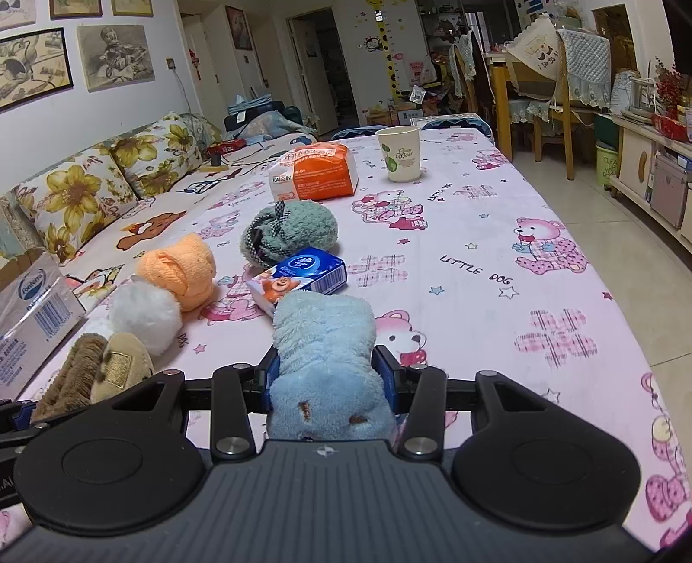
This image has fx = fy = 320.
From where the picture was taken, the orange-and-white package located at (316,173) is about 0.418 m away.
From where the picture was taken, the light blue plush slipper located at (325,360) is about 0.106 m away.
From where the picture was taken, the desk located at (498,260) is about 0.238 m away.
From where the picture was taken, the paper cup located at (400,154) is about 0.412 m away.
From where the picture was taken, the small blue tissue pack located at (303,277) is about 0.238 m away.
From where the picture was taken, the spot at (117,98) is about 1.229 m away.
